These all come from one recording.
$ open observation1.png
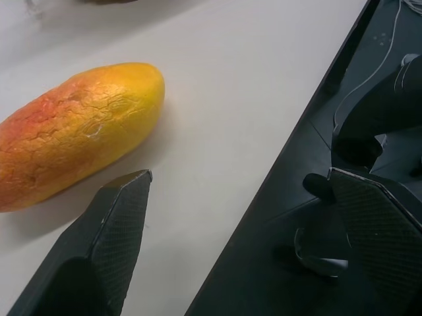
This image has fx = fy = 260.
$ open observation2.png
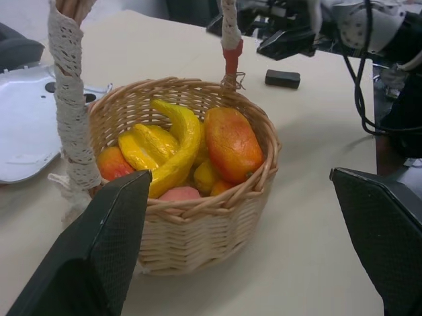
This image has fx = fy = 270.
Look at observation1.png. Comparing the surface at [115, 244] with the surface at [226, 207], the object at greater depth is the surface at [226, 207].
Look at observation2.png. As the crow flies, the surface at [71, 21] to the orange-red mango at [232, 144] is 17 cm.
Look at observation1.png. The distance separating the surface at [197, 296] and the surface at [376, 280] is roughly 8 cm.
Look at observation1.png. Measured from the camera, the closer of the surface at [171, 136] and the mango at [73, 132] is the mango at [73, 132].
